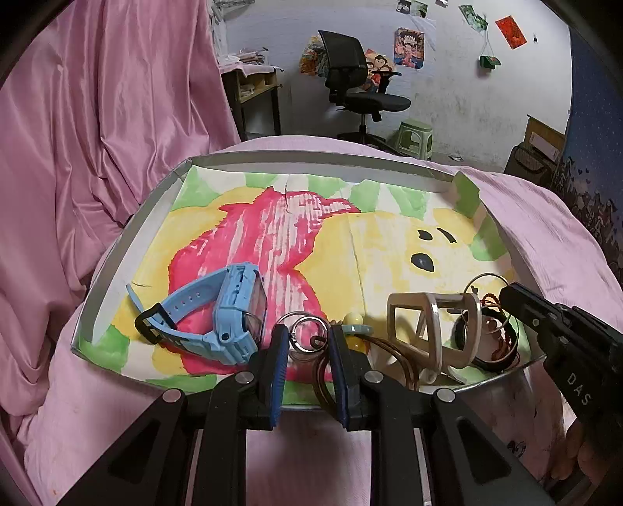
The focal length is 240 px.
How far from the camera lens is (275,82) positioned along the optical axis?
4.503 feet

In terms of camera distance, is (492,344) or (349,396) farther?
(492,344)

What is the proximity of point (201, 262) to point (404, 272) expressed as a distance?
162 mm

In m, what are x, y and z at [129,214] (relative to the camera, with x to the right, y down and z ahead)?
(-0.394, -0.126, 0.413)

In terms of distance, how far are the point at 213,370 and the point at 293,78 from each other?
79.16 inches

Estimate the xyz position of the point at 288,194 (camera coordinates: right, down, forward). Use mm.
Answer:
(-20, -80, 240)

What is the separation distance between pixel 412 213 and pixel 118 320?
287 millimetres

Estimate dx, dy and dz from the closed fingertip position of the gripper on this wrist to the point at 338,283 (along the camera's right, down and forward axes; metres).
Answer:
(0.022, -0.026, 0.039)

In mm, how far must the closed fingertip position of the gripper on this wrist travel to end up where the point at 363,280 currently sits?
64

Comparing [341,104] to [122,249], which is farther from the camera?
[341,104]

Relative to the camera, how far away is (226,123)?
672mm

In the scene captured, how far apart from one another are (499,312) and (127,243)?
30.8 cm

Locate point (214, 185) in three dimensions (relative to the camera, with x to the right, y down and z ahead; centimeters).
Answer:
(-10.5, -9.6, 24.3)

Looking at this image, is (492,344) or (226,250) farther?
(226,250)

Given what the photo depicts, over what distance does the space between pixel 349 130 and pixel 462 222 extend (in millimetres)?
1861

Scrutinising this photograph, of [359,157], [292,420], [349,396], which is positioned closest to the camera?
[349,396]

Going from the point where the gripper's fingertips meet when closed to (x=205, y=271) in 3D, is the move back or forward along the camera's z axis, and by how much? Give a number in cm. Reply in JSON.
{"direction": "forward", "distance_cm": 4.2}

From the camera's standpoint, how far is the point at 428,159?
1610 mm

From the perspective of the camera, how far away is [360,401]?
70 mm

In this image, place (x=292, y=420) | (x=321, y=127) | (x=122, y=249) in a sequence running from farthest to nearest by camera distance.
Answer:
(x=321, y=127) → (x=122, y=249) → (x=292, y=420)

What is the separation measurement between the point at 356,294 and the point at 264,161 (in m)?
0.194

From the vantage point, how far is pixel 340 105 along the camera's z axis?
1.219 m

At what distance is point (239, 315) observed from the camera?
0.104m

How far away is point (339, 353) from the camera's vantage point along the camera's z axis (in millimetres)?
93

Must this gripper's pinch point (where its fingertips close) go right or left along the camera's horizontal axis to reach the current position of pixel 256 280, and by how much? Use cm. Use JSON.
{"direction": "left", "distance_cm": 2.7}

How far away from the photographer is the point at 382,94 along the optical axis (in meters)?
1.291

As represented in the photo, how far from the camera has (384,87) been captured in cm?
133.3
